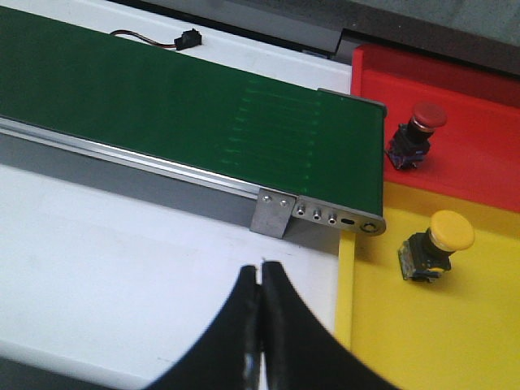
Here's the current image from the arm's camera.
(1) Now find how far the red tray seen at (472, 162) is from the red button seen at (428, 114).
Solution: Around 4.8 inches
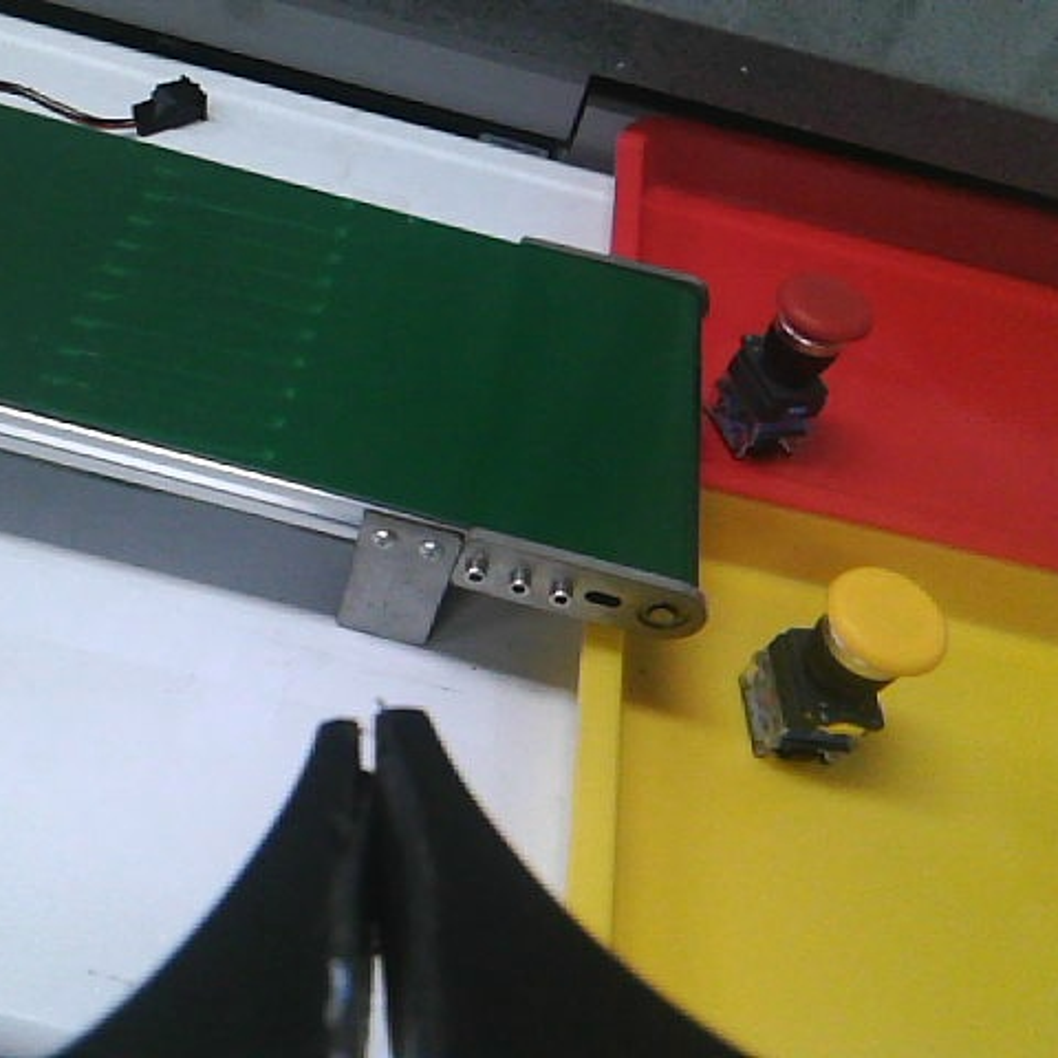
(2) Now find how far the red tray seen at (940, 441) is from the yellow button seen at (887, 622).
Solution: Around 7.9 inches
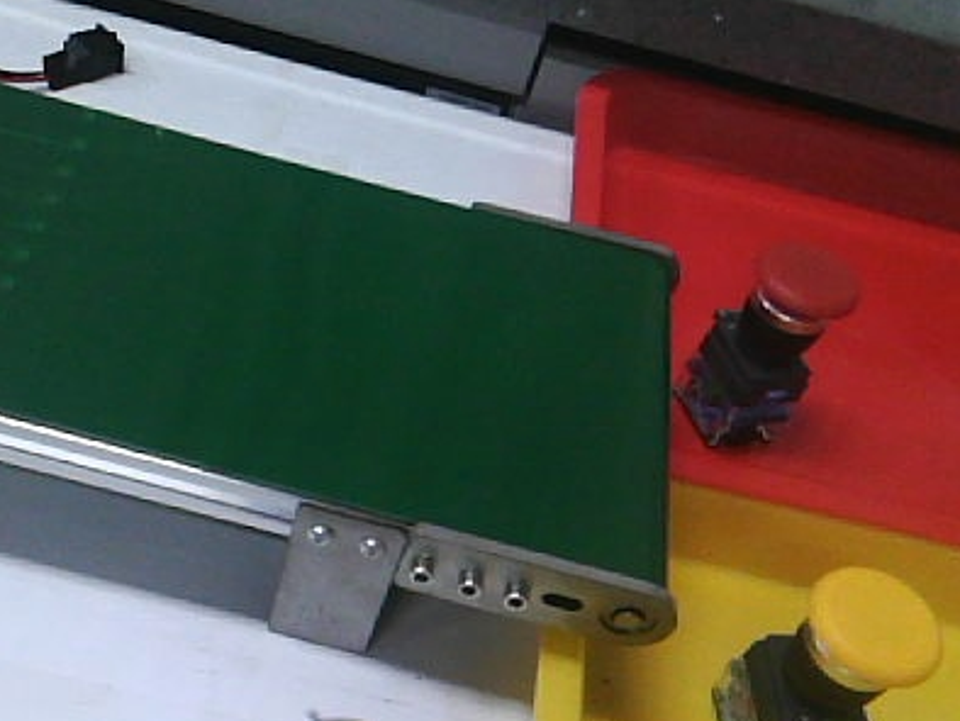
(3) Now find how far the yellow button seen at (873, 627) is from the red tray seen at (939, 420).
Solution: Around 8.1 inches
